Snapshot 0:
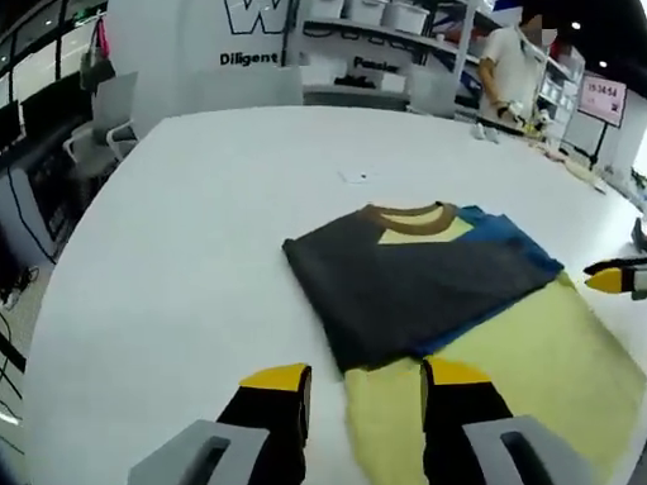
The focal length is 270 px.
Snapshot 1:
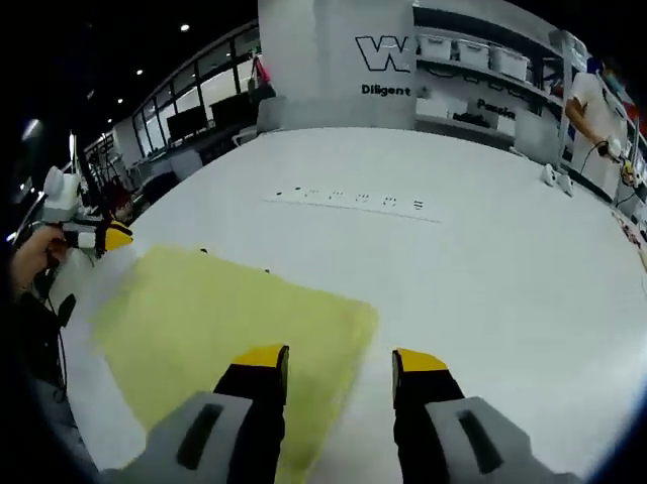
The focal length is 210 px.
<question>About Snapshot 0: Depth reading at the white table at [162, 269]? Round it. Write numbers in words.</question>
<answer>twenty-five centimetres</answer>
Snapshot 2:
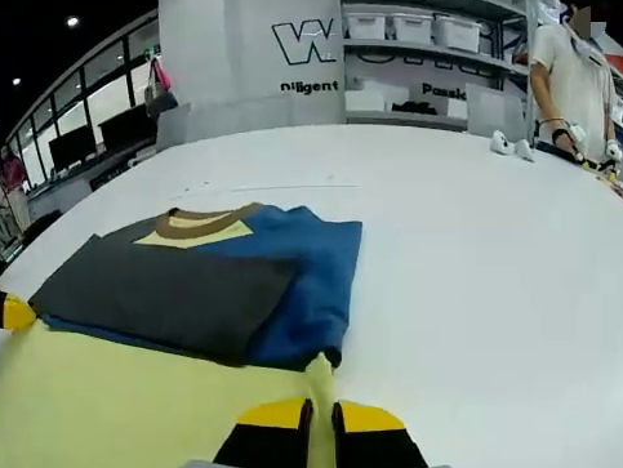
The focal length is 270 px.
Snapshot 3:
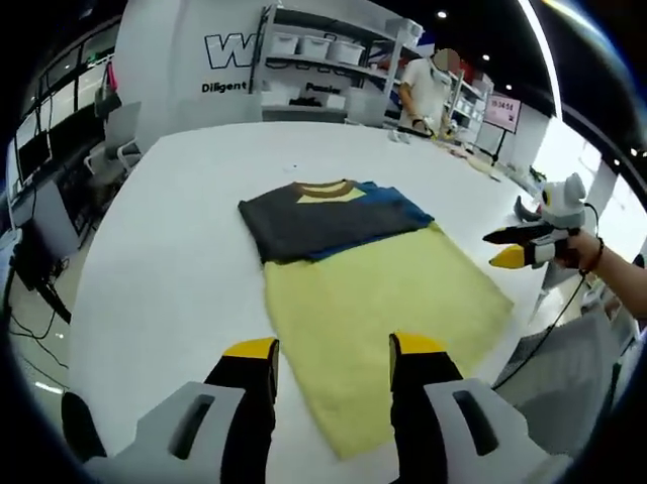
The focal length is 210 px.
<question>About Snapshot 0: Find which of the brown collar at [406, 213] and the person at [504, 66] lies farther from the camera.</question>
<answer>the person</answer>
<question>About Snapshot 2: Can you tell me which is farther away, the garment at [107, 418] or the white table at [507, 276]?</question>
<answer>the white table</answer>
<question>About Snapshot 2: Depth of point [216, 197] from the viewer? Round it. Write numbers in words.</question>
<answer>thirty-six centimetres</answer>
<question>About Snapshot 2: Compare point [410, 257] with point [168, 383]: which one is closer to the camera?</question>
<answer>point [168, 383]</answer>
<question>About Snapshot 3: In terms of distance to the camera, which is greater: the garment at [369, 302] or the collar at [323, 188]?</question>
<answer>the collar</answer>
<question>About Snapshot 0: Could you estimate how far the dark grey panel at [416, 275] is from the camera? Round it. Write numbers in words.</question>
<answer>twenty-six centimetres</answer>
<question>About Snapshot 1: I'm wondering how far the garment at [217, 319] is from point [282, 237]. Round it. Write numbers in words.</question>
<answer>thirteen centimetres</answer>
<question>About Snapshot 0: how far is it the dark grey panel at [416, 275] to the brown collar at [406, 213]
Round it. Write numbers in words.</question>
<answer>twelve centimetres</answer>
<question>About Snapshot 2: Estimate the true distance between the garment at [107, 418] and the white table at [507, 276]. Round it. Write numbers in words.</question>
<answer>thirty centimetres</answer>
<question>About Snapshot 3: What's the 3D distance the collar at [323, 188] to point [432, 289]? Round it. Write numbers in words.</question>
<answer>twenty-nine centimetres</answer>
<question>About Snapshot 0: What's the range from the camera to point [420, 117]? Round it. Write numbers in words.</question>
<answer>ninety-six centimetres</answer>
